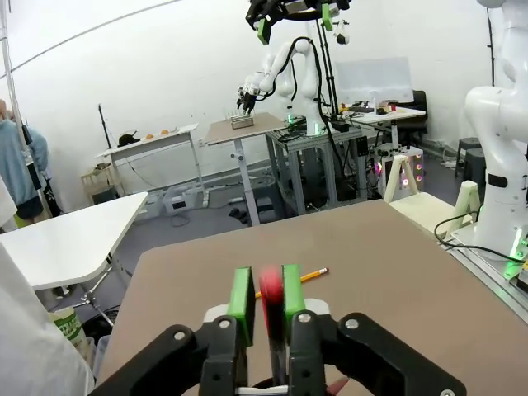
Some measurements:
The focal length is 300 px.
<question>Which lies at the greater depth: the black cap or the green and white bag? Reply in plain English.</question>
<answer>The black cap is farther.</answer>
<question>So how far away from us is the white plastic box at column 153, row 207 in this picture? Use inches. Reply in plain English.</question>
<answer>It's roughly 139.0 inches from the lens.</answer>
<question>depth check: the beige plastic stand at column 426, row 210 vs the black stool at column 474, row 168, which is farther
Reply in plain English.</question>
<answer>My answer is the black stool.</answer>
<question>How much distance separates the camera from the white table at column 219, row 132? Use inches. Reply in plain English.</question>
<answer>Close to 93.6 inches.</answer>
